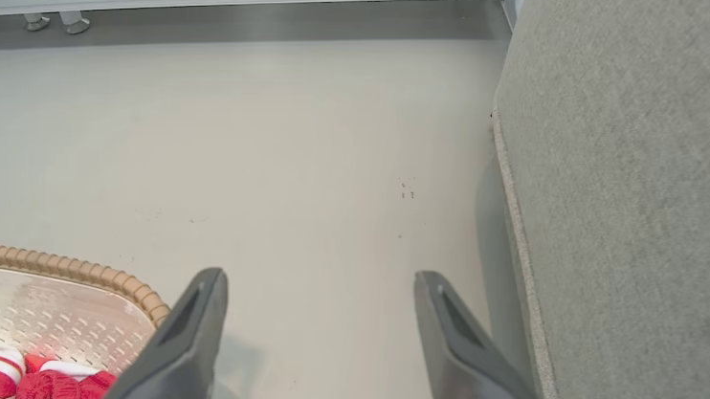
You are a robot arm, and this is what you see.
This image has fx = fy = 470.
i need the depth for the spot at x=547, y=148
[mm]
249 millimeters
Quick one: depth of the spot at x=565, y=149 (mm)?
227 millimeters
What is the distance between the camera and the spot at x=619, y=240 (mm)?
177 millimeters
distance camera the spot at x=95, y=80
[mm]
577 millimeters
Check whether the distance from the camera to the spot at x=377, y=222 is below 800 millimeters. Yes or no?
Yes
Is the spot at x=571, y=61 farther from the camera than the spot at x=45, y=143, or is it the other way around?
The spot at x=45, y=143
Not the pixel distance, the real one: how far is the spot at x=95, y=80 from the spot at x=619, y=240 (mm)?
608 millimeters
